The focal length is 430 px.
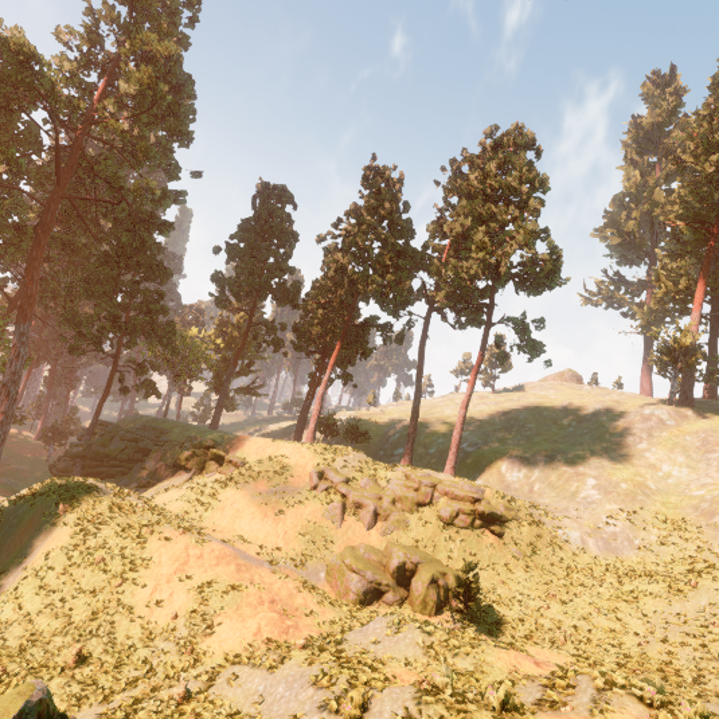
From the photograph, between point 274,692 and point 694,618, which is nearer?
point 274,692

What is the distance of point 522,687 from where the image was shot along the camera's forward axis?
1194cm

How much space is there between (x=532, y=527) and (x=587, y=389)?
48.0 meters

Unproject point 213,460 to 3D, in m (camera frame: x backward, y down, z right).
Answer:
(-35.75, 8.54, -12.31)

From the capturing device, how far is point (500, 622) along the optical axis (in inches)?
931

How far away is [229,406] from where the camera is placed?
65.0 m

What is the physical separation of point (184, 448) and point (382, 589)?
23451 millimetres

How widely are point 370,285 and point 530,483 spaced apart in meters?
23.7

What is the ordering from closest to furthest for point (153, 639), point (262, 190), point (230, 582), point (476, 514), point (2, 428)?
point (153, 639) < point (230, 582) < point (476, 514) < point (2, 428) < point (262, 190)

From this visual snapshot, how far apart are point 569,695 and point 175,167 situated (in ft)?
160

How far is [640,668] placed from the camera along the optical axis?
729 inches

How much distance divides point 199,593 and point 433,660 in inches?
454

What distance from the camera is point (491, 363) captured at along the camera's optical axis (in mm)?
77458

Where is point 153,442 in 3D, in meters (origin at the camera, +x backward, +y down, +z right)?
(-43.87, 8.68, -21.19)

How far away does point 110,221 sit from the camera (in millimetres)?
44602

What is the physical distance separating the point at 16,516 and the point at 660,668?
112ft

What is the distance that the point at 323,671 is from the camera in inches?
502

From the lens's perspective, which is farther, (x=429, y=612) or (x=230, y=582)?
(x=429, y=612)

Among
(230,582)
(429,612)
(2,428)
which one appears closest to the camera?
(230,582)

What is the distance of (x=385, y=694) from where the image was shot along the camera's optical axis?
34.0ft

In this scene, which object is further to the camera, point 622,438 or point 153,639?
point 622,438

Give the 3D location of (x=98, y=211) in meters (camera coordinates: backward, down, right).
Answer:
(-44.94, -15.22, -27.04)

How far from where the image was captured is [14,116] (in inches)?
1507
